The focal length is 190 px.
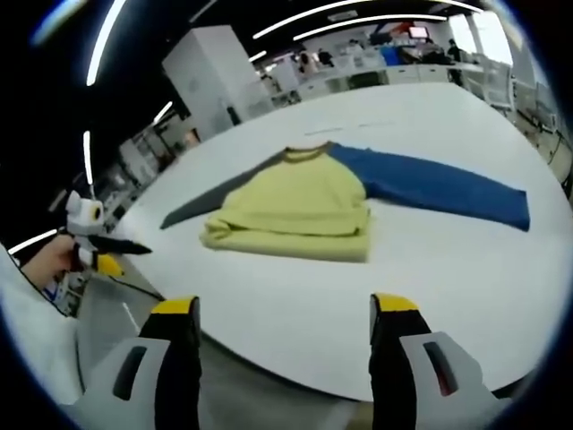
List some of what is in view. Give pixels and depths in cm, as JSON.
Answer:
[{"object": "shirt", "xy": [300, 210], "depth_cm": 30.5}]

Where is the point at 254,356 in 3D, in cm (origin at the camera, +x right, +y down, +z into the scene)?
(-3.2, 15.7, 16.7)

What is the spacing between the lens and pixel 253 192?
41.9 cm

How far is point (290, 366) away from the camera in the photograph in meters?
0.146

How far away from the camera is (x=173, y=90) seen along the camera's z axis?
8.492ft

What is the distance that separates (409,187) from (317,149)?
26.2 cm

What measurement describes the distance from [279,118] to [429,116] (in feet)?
2.392

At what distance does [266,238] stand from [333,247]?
0.111m

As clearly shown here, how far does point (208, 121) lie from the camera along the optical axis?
288.1cm

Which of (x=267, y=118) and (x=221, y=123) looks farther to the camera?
(x=221, y=123)

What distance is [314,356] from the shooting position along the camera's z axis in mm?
147

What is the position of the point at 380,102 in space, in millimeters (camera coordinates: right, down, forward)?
(366, -424, 557)

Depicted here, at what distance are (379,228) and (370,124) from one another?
1.206 ft

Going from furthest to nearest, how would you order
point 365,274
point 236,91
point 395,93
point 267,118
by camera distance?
point 236,91 > point 267,118 > point 395,93 > point 365,274

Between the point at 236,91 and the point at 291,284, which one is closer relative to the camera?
the point at 291,284

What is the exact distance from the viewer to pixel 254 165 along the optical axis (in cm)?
54.9

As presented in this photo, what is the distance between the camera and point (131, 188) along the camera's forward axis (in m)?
4.176

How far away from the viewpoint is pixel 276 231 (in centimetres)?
29.9
